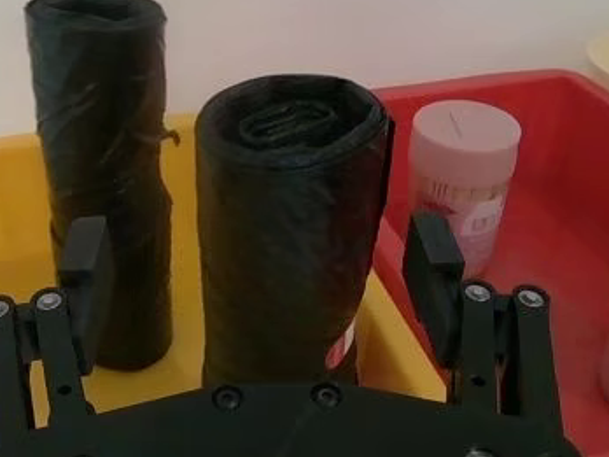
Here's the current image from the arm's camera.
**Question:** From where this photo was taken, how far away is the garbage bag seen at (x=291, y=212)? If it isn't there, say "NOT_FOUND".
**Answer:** Around 6.5 inches.

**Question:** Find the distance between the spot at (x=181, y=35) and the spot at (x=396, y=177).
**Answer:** Around 6.2 inches.

